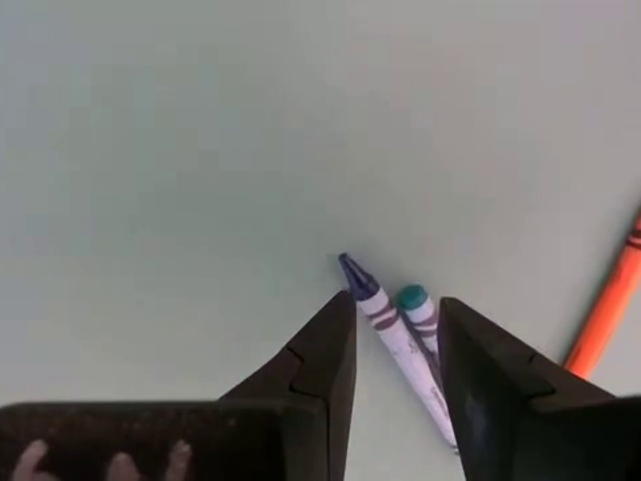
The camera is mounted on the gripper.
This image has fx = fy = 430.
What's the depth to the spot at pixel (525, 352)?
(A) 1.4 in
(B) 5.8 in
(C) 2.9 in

(C)

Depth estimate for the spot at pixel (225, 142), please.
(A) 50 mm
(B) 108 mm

(B)

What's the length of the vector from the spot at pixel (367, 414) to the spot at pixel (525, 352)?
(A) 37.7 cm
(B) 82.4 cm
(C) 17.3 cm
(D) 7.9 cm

(D)

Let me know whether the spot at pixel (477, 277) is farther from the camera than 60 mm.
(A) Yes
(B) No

(A)

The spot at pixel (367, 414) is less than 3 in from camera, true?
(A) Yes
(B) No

(B)

